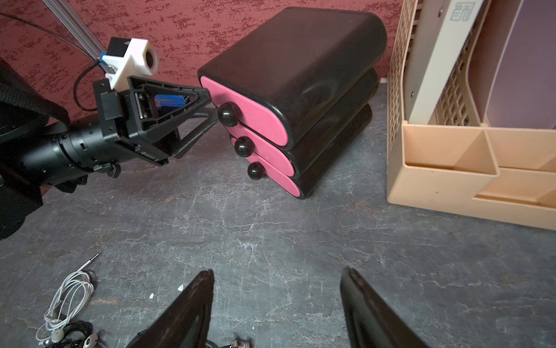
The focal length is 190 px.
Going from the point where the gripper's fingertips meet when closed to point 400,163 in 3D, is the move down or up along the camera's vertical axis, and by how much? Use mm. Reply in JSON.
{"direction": "up", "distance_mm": 59}

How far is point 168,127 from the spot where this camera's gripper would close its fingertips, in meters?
0.186

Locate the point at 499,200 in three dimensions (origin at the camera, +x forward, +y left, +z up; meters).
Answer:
(0.223, -0.258, -0.033)

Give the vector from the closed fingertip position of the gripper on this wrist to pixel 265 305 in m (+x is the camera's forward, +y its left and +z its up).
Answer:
(0.165, 0.013, -0.117)

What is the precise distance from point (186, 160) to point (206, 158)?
0.051 m

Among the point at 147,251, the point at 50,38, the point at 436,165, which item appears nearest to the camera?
the point at 436,165

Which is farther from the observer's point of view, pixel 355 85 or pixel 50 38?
pixel 50 38

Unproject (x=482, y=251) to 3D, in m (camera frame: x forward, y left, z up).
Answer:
(0.239, -0.255, -0.093)

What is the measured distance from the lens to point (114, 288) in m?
0.321

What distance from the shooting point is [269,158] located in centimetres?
28.4

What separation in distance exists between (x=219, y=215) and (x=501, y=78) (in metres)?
0.396

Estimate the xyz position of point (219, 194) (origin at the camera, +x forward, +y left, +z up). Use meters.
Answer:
(0.379, 0.107, -0.043)

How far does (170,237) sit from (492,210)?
1.540 feet

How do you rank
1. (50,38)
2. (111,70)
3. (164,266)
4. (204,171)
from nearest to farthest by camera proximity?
(111,70), (164,266), (204,171), (50,38)

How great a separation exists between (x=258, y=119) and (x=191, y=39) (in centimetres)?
45.3

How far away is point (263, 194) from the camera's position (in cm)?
35.6

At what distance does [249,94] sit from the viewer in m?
0.212

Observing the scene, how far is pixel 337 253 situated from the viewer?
0.903 feet

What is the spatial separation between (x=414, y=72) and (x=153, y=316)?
1.569ft

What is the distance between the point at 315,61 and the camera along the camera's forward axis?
0.218 meters

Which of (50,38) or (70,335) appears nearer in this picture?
(70,335)

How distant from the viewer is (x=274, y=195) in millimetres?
350

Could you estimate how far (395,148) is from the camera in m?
0.281

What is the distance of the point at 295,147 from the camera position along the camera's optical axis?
0.780 ft

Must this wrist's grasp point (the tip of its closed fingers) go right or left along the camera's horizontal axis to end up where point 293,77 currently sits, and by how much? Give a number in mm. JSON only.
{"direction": "right", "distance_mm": 20}

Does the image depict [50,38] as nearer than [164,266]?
No

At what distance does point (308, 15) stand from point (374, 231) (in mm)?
308
